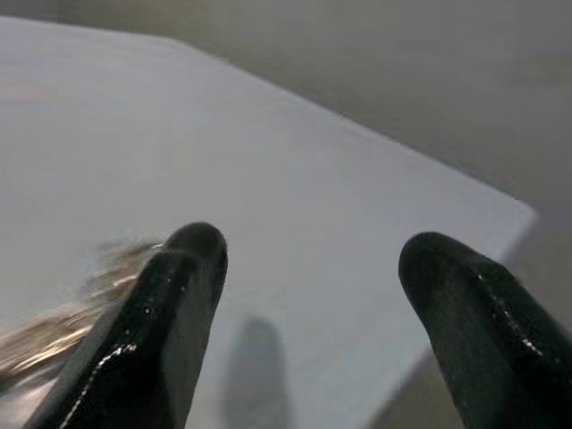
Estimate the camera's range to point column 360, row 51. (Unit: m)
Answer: About 0.862m.
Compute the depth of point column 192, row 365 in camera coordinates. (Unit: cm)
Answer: 7.4cm, roughly.
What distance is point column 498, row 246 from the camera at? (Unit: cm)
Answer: About 30.7cm from the camera.
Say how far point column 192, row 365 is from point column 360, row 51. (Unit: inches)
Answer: My estimate is 35.9in.
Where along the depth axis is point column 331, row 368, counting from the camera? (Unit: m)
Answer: Roughly 0.167m.
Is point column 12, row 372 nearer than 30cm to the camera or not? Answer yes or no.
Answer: yes
